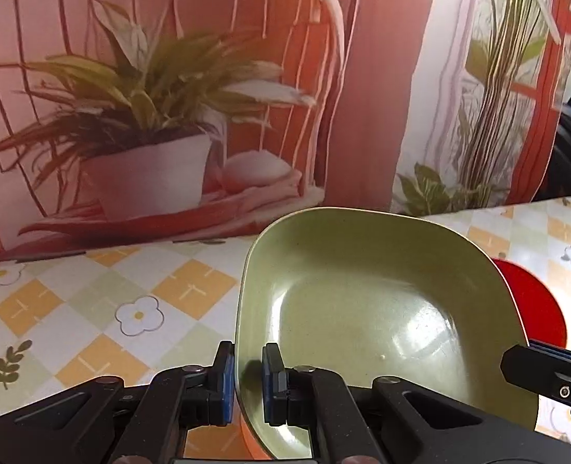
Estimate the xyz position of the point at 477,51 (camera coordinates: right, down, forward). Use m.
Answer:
(0.276, -0.256, 0.458)

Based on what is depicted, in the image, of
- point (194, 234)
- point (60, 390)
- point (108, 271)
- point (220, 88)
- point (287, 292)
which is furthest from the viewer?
point (194, 234)

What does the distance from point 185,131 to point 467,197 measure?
48.8cm

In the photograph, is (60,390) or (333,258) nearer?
(333,258)

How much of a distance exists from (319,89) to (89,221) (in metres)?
0.299

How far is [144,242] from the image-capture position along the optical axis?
434 millimetres

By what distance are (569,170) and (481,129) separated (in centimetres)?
33.8

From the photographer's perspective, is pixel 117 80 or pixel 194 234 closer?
pixel 117 80

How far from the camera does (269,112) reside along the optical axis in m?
0.413

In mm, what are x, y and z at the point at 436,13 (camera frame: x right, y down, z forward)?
(189, -266, 392)

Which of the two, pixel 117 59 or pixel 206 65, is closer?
pixel 117 59

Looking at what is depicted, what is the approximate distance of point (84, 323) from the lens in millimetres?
290

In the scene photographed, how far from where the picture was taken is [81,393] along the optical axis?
77 millimetres

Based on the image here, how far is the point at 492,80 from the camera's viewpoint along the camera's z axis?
1.637ft

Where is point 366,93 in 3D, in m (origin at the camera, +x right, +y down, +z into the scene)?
(0.100, -0.167, 0.443)

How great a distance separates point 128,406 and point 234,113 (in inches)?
14.07

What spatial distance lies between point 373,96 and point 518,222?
25.0 cm

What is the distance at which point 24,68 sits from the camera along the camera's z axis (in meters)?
0.253

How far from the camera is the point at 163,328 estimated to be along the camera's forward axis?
29.5 centimetres

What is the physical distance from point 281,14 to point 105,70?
0.565 feet

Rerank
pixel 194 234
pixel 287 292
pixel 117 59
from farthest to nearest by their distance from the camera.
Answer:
pixel 194 234 → pixel 117 59 → pixel 287 292

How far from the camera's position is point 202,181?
17.02 inches

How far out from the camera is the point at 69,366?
0.841 feet
